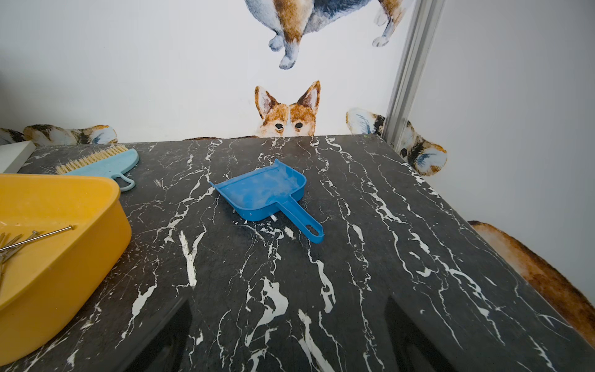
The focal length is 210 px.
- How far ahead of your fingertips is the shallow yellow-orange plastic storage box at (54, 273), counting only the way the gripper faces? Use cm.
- 5 cm
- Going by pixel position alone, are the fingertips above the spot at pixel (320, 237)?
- nope
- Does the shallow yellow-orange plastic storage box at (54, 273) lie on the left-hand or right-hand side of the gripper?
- left
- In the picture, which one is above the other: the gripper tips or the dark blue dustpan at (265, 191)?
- the dark blue dustpan at (265, 191)
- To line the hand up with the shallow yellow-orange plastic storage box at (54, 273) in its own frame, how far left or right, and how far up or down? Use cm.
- left by 18 cm; down by 4 cm
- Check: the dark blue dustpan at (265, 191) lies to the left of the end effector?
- yep
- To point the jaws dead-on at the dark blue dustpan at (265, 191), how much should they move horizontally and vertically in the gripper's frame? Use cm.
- left by 4 cm; down by 6 cm
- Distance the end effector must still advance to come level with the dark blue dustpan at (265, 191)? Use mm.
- 223 mm
